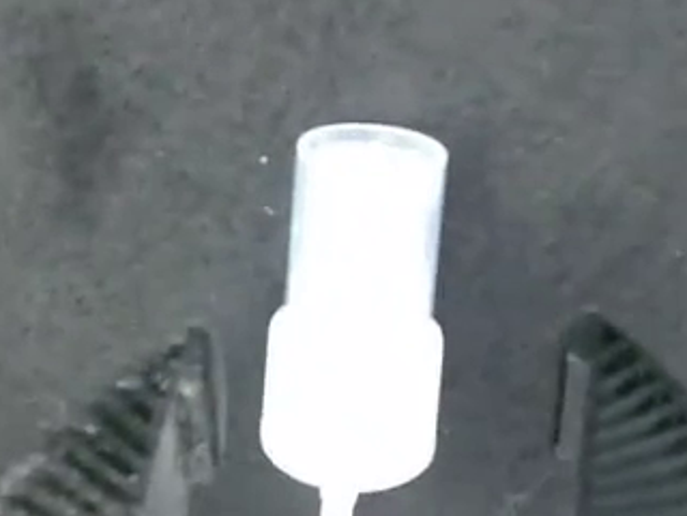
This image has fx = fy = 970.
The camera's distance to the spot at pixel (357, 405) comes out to 4.6 inches.
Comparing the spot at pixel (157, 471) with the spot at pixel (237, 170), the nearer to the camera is the spot at pixel (157, 471).
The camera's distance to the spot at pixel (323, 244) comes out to 4.5 inches.
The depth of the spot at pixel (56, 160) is 4.9 inches.
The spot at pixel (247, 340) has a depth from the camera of 5.5 inches.
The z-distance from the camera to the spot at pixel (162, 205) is 5.1 inches.
